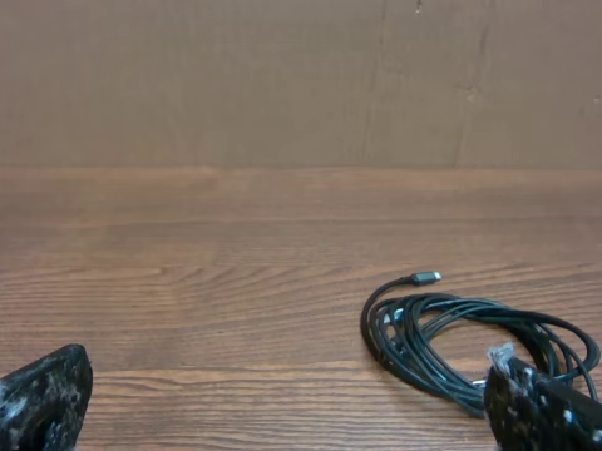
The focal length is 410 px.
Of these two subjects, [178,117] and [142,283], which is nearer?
[142,283]

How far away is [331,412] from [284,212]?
0.269m

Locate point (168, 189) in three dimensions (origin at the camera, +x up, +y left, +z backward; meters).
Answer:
(0.047, 0.175, -0.535)

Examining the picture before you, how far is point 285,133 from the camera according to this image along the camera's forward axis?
1.954ft

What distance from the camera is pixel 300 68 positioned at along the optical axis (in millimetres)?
551

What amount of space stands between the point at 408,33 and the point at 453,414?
0.470 m

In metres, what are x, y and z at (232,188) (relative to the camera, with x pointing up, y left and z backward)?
(0.050, 0.092, -0.546)

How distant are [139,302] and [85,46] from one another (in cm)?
36.7

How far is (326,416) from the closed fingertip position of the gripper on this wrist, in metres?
0.191

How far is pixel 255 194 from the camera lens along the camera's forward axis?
530mm

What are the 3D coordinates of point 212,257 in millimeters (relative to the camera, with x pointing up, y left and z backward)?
(-32, 89, -408)

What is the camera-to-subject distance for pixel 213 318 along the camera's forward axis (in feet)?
1.098

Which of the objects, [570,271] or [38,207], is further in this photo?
[38,207]

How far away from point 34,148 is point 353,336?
20.92 inches

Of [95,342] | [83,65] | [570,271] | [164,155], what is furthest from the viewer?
[164,155]

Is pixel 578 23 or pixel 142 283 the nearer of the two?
pixel 142 283

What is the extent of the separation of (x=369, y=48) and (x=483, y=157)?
0.832ft

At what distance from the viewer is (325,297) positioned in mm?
364

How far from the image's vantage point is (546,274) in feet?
1.332

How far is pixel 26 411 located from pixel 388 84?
0.579 meters

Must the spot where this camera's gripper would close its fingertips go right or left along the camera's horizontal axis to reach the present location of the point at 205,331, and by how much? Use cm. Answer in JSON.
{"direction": "left", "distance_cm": 7.3}

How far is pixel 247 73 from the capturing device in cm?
54.9

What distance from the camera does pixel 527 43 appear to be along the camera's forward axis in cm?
56.3

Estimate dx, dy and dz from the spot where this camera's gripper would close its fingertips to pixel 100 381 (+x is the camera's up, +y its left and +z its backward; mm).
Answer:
(-74, 136, -182)

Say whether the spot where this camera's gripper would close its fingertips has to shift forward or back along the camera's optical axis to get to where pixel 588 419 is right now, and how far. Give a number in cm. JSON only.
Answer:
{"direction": "back", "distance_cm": 3.0}

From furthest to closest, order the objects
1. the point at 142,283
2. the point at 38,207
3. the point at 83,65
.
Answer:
the point at 83,65
the point at 38,207
the point at 142,283

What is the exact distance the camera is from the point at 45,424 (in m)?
0.079
